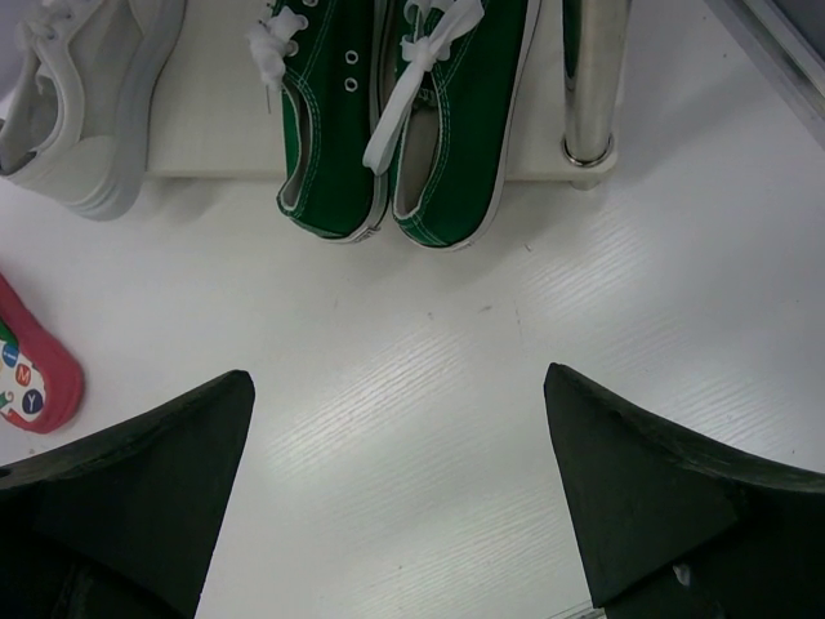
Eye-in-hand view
> Should someone push the white sneaker located at 75,129 leftward, as the camera sees it, to bring it within the gripper's reach?
no
> To crop the green sneaker located at 442,134 out of this picture while leaving the white sneaker located at 75,129 in, which edge, left or right, should the crop come from?
right
